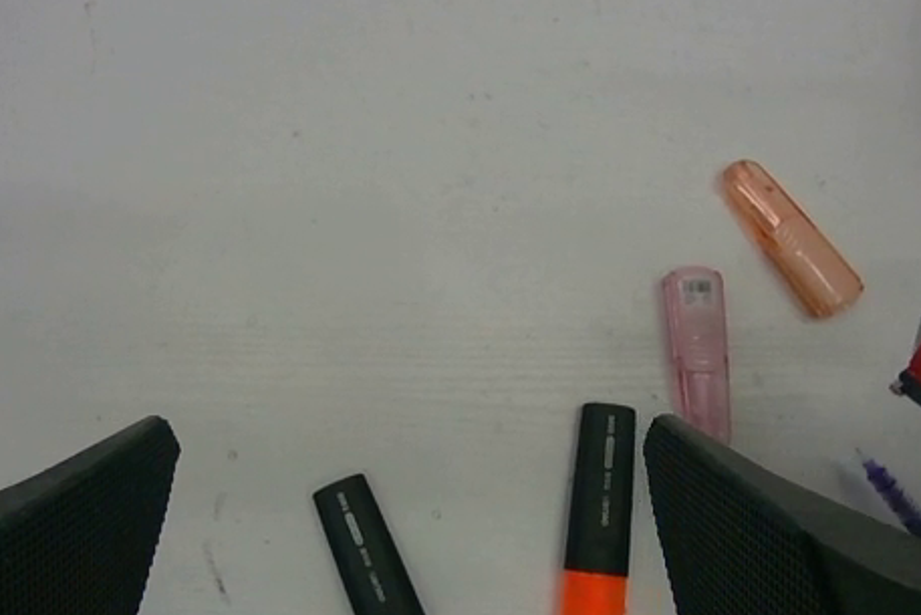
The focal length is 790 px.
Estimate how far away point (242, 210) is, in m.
0.37
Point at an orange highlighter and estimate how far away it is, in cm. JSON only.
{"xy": [595, 579], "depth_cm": 32.7}
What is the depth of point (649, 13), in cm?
39.9
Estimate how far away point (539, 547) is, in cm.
34.3
